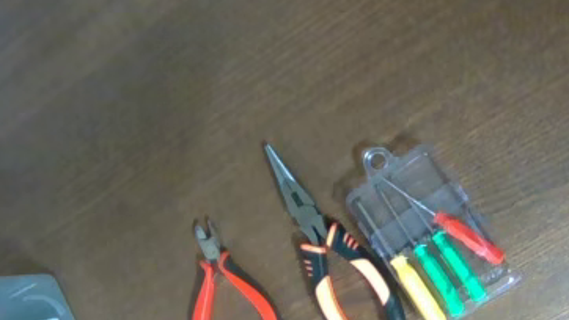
**Question:** How far is the spot at (508, 201) from me, looking through this camera?
**Answer:** roughly 33.4 cm

**Question:** Is the spot at (220, 88) at less than 87 cm from the camera? Return a boolean.
**Answer:** true

**Question:** How distant is the spot at (293, 185) from the spot at (508, 201)?
**Answer:** roughly 15.3 cm

**Question:** Can you tell if the spot at (118, 101) is closer to the camera than the spot at (293, 185)? Return a boolean.
**Answer:** false

**Question:** Estimate depth: the spot at (162, 60).
**Answer:** roughly 42.6 cm

**Question:** By how much does the camera's distance to the spot at (5, 184) exceed its distance to the spot at (244, 267)?
**Answer:** roughly 7.2 cm

